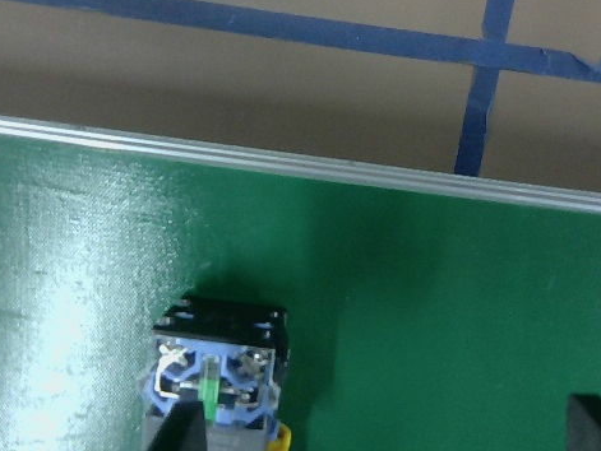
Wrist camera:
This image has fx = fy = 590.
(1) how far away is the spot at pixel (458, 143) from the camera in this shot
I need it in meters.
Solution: about 0.231 m
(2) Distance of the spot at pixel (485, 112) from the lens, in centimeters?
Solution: about 22.7 cm
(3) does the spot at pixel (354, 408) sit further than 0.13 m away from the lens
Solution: yes
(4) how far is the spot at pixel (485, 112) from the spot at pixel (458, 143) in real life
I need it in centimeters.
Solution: about 1.6 cm
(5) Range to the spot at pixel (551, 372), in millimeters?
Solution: about 177 mm
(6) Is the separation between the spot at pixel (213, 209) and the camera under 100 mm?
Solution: no
